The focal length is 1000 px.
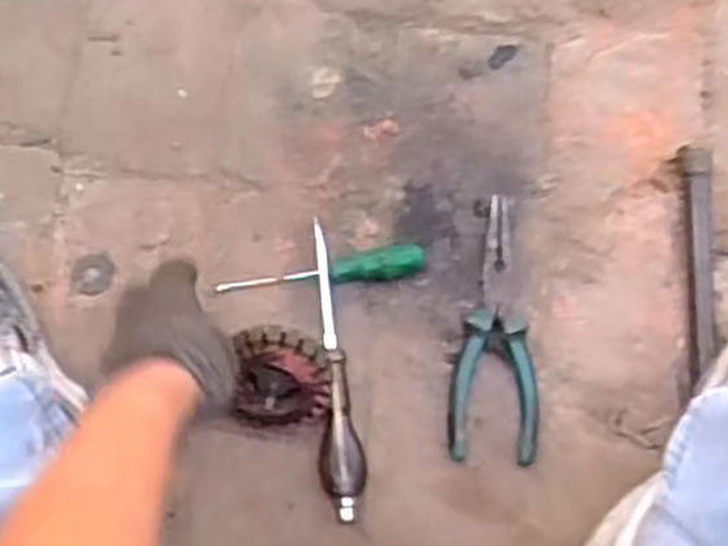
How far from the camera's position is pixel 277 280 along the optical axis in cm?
71.6

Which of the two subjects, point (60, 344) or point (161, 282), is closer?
point (161, 282)

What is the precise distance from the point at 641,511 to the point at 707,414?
98 mm

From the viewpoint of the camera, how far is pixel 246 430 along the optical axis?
696 millimetres

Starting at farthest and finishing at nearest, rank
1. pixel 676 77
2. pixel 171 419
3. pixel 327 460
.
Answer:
pixel 676 77 > pixel 327 460 > pixel 171 419

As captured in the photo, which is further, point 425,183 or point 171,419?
point 425,183

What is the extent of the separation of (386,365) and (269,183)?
0.16 m

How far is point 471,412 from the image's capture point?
71.3cm

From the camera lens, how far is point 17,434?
0.55m

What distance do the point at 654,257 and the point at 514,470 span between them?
0.19 meters

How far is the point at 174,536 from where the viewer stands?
0.68 meters

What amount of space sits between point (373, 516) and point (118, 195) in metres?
0.30

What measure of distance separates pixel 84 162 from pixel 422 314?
27.6 cm

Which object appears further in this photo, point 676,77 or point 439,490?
point 676,77

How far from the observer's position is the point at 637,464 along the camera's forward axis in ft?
2.32

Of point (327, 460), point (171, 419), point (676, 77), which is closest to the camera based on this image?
point (171, 419)

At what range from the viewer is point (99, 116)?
0.74 meters

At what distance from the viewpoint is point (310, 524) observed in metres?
0.69

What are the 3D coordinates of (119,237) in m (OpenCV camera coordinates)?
(-0.180, -0.026, 0.728)

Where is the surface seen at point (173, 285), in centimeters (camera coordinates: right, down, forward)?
(-11.2, 0.7, 57.9)

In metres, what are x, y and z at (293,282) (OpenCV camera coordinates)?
(-0.051, 0.007, 0.714)

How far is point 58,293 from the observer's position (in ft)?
2.36

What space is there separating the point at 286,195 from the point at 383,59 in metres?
0.13
